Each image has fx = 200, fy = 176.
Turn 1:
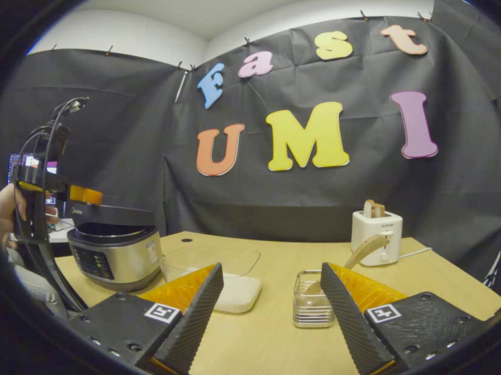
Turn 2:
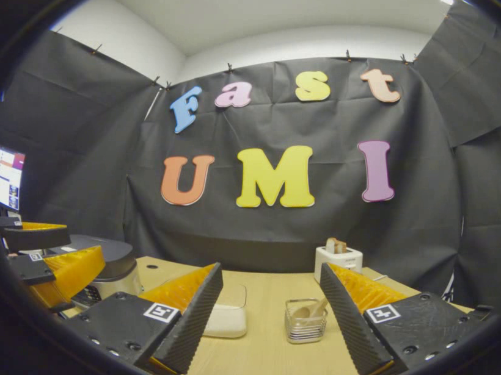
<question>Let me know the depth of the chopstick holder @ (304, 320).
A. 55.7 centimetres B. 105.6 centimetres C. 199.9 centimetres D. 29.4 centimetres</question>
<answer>D</answer>
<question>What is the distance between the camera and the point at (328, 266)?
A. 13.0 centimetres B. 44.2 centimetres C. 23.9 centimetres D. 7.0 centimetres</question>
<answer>A</answer>
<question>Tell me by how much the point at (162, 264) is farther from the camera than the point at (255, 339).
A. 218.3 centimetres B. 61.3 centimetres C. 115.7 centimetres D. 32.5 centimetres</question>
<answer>B</answer>
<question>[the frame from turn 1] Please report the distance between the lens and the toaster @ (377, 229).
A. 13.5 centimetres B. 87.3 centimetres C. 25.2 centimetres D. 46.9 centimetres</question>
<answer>D</answer>
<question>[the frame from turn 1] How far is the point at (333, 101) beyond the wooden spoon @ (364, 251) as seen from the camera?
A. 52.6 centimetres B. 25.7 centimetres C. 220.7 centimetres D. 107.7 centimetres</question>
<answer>A</answer>
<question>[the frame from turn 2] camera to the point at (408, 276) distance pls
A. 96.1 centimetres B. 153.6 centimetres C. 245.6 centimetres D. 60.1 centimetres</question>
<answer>D</answer>
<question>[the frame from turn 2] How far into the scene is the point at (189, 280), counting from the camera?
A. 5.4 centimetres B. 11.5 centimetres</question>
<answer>B</answer>
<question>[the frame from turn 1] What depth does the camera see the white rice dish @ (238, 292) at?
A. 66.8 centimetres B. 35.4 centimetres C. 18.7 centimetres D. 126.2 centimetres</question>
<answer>B</answer>
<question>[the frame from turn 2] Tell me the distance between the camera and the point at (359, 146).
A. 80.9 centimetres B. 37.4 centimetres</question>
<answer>A</answer>
